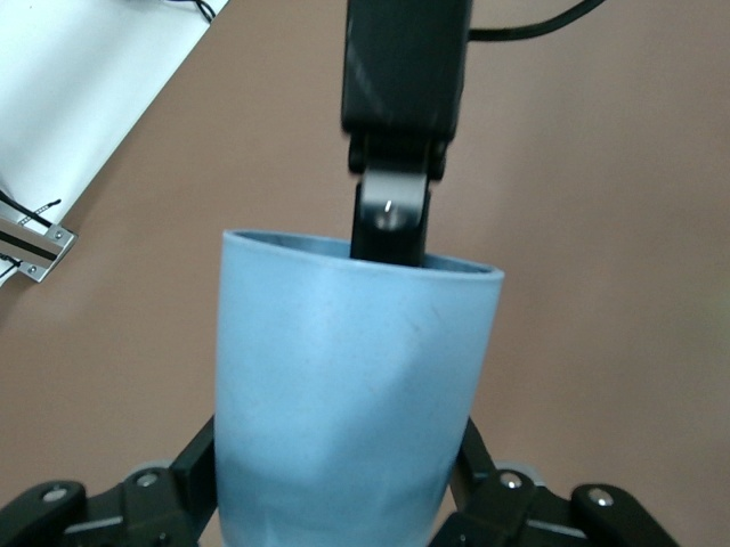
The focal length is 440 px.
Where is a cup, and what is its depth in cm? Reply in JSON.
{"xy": [350, 358], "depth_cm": 9.8}
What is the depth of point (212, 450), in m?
0.130
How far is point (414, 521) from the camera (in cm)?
11.9
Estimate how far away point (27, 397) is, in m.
0.575
